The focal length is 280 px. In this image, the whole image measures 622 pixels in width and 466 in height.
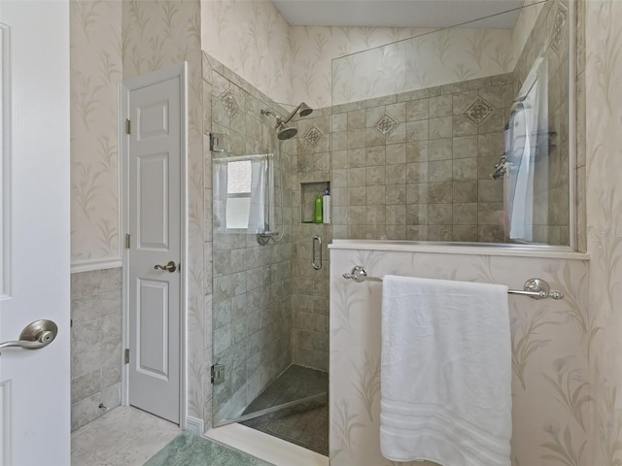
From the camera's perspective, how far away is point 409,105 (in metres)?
1.49

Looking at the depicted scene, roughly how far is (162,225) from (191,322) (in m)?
0.62

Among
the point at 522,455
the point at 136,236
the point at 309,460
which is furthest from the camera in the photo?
the point at 136,236

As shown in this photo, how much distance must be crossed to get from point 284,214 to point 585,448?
6.19 feet

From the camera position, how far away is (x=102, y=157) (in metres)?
1.77

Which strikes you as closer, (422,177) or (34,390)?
(34,390)

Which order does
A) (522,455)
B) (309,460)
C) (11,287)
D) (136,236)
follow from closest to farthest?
(11,287) < (522,455) < (309,460) < (136,236)

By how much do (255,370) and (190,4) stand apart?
7.60 ft

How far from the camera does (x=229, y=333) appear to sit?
5.77 feet

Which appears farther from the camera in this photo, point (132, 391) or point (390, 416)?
point (132, 391)

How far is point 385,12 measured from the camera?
201 cm

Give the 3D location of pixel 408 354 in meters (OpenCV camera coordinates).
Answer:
(0.38, 0.47, 1.08)

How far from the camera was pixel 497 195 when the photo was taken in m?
1.30

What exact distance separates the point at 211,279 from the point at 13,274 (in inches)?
37.9

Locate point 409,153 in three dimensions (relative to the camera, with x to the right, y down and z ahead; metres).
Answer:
(0.53, -0.43, 1.50)

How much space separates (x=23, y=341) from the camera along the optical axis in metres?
0.71

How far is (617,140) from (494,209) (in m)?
0.56

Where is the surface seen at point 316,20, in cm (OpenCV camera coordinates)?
(4, -175, 230)

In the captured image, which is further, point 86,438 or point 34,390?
point 86,438

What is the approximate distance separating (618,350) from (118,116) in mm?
2604

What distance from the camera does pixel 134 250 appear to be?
183 centimetres

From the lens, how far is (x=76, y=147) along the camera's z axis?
1.63 meters

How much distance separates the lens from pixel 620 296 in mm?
744
